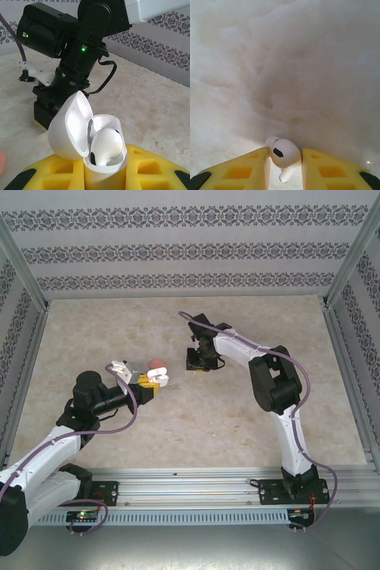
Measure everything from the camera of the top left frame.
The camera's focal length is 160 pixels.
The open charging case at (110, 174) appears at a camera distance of 6 cm.
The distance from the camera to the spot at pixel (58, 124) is 7 cm.
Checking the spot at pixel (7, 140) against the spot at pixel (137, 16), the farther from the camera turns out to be the spot at pixel (7, 140).
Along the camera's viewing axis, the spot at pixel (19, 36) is 24 cm out.
